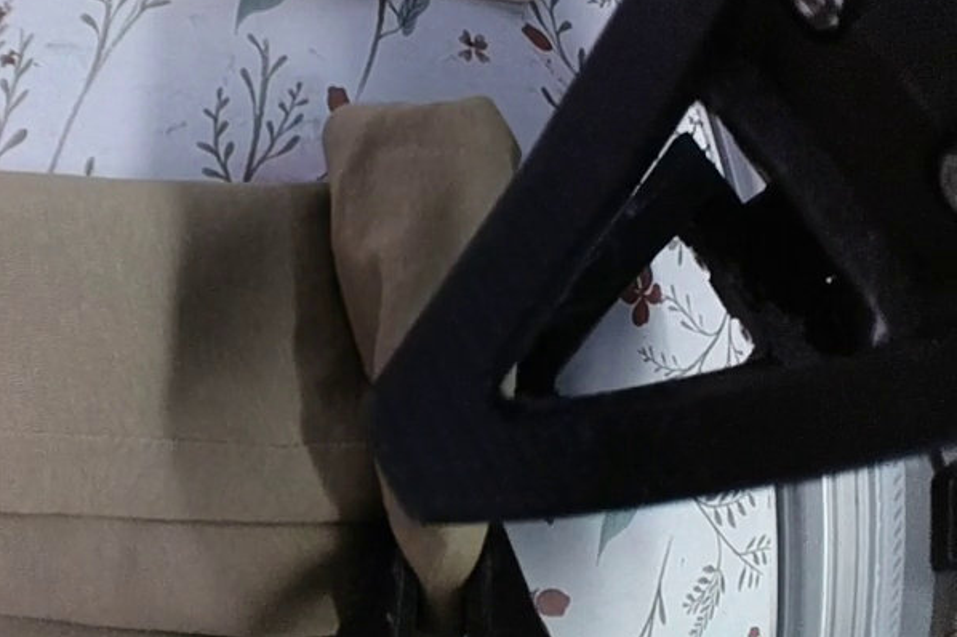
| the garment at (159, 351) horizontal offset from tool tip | Left by 2 in |
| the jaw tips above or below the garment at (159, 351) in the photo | Below |
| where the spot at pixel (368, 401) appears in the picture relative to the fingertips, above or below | Above |
